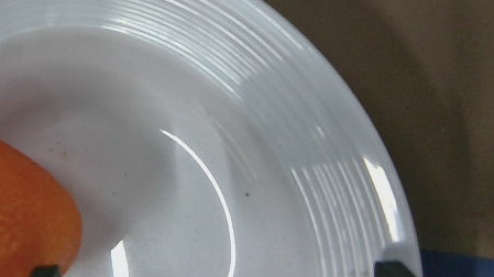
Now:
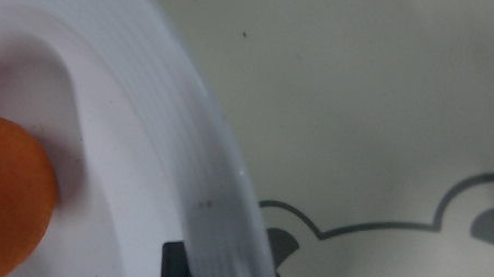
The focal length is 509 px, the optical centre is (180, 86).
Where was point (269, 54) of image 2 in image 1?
out of view
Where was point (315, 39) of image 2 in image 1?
out of view
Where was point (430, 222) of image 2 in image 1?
out of view
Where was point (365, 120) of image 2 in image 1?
out of view
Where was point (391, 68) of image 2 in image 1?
out of view
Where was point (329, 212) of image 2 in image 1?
out of view
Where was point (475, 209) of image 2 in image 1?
out of view
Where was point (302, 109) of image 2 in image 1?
out of view
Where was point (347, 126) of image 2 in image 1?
out of view
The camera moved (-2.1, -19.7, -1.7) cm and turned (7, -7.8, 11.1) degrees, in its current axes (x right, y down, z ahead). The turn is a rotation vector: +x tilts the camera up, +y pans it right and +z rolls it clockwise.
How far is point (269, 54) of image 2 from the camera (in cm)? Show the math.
Same point in image 1: out of view, so can't triangulate
Depth ~ 16.7 cm
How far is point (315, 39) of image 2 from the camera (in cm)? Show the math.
Same point in image 1: out of view, so can't triangulate
Depth ~ 15.8 cm
